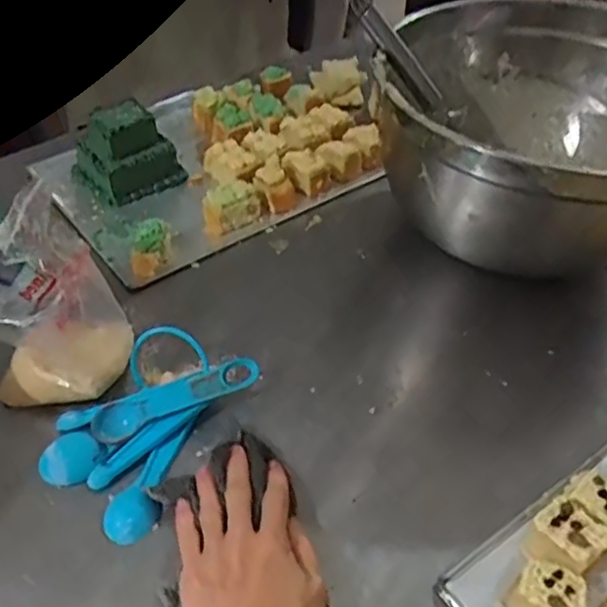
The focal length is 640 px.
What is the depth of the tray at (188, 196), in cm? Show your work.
Edges: (125, 286), (382, 168)
True size ≈ 31.6 cm
Apparent size = √((382 − 125)² + (286 − 168)²) = 283 px
Distance from the camera = focal length × true size ÷ apparent size = 640 × 31.6 ÷ 283 = 71.5 cm
